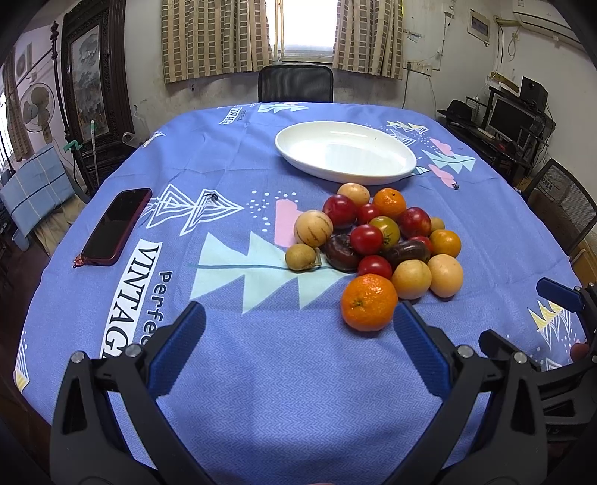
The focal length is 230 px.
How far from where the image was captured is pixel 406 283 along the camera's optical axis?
0.587 feet

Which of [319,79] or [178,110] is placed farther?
[178,110]

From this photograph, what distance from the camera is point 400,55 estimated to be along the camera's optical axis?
1000 millimetres

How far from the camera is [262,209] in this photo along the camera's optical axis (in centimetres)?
29.4

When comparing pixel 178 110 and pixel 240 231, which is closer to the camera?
pixel 240 231

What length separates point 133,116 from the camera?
106.0 cm

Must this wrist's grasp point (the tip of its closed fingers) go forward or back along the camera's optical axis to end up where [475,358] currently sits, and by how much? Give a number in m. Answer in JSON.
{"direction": "back", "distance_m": 0.077}

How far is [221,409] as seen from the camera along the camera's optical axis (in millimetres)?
123

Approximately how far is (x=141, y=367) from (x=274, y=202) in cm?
26.6

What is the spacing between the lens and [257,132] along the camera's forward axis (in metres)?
0.489

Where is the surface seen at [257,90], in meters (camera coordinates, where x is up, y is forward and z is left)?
(0.952, 1.252, 0.267)

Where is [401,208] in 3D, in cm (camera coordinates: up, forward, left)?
(3.5, 26.3, -12.7)

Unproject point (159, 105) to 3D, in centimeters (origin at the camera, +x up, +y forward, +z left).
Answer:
(92.5, 119.7, 97.8)

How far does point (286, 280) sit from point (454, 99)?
1.965 meters

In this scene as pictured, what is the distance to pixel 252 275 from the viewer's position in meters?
0.214

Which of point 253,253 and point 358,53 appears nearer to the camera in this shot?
point 253,253

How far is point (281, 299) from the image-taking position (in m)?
0.197

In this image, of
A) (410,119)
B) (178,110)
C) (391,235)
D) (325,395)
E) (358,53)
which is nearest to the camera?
(325,395)

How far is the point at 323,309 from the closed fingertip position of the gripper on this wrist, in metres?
0.071

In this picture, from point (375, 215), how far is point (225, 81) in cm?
146.6

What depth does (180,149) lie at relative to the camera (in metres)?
0.422

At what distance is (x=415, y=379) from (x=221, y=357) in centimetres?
15.6

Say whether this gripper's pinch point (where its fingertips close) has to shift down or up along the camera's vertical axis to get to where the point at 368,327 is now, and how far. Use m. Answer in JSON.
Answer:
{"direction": "down", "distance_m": 0.034}

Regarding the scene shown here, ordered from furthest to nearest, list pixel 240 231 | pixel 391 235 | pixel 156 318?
pixel 240 231, pixel 391 235, pixel 156 318

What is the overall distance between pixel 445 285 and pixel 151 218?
36.0 cm

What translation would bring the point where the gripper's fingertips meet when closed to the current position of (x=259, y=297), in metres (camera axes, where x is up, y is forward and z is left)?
(-0.019, 0.068, 0.034)

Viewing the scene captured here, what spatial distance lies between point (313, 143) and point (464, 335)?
416 mm
